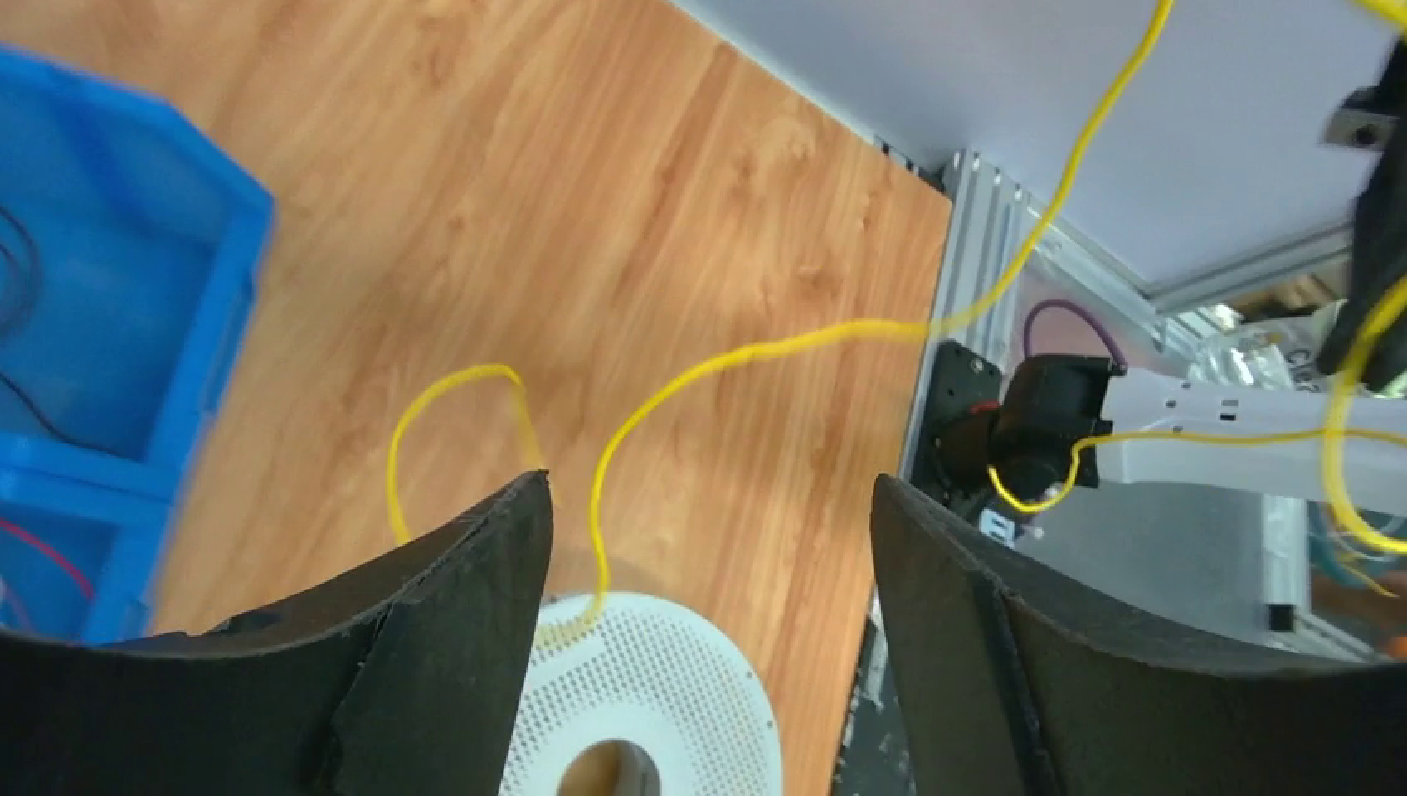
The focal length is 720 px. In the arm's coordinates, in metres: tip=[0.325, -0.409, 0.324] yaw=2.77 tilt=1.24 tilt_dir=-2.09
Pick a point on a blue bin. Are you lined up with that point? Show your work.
Blue bin: pixel (133, 211)
Where the gripper would land if lowered vertically: (493, 583)
Offset right in the picture ~ -0.198 m
Offset up in the picture ~ 0.169 m
Picture right, in the arm's axes = (cos(yaw), sin(yaw)) = (cos(2.77), sin(2.77)) = (-0.932, 0.363)
Picture up, in the arm's axes = (-sin(yaw), cos(yaw)) = (-0.363, -0.932)
Move = offset right * picture right + offset up * picture up = -0.198 * (-0.932, 0.363) + 0.169 * (-0.363, -0.932) = (0.123, -0.229) m
Target = tip + move = (0.325, -0.409) + (0.123, -0.229) = (0.448, -0.638) m
Length of the move = sqrt(0.123**2 + (-0.229)**2) = 0.260 m
Lined up (within 0.02 m)? 0.260 >= 0.02, so no
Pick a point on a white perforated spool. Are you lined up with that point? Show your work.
White perforated spool: pixel (652, 684)
Where the gripper would land if lowered vertically: (493, 583)
Offset right in the picture ~ 0.077 m
Offset up in the picture ~ -0.053 m
Picture right, in the arm's axes = (cos(yaw), sin(yaw)) = (cos(2.77), sin(2.77)) = (-0.932, 0.363)
Picture up, in the arm's axes = (-sin(yaw), cos(yaw)) = (-0.363, -0.932)
Move = offset right * picture right + offset up * picture up = 0.077 * (-0.932, 0.363) + (-0.053) * (-0.363, -0.932) = (-0.053, 0.077) m
Target = tip + move = (0.325, -0.409) + (-0.053, 0.077) = (0.272, -0.332) m
Length of the move = sqrt((-0.053)**2 + 0.077**2) = 0.093 m
Lined up (within 0.02 m)? 0.093 >= 0.02, so no
